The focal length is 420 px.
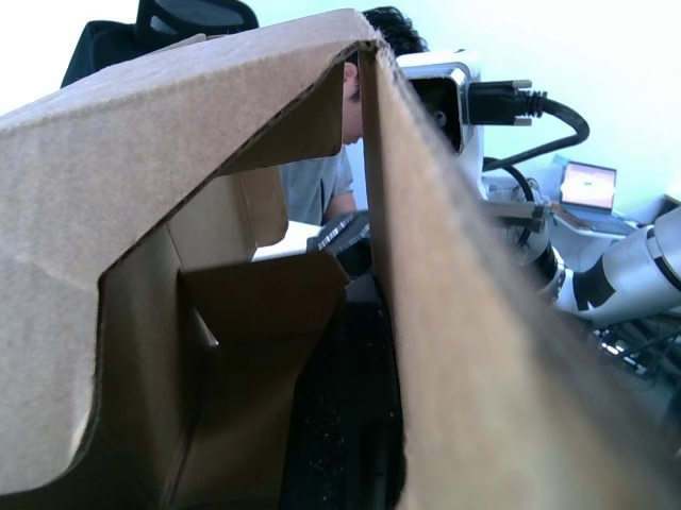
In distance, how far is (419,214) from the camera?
0.06m

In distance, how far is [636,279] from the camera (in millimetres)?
311

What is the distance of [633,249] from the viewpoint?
0.32 meters

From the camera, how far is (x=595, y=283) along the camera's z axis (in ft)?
1.12

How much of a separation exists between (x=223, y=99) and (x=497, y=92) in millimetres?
155

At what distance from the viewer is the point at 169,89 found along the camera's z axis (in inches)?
2.02

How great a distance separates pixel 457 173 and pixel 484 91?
147 millimetres

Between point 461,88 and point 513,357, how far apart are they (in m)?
0.17

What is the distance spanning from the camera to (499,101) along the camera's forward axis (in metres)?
0.17

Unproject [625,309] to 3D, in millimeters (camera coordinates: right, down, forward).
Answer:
(229, 46, 328)

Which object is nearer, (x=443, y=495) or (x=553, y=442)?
(x=553, y=442)

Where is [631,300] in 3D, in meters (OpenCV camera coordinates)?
(0.228, 0.037, 0.320)

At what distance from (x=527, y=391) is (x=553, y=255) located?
370 mm

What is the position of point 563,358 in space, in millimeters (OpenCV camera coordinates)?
(17, 8, 32)

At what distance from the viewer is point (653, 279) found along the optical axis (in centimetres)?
30.2

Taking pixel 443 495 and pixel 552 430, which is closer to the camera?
pixel 552 430

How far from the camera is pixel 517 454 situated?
37 mm

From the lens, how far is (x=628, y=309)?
326 mm

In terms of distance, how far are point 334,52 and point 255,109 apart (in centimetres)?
1.3
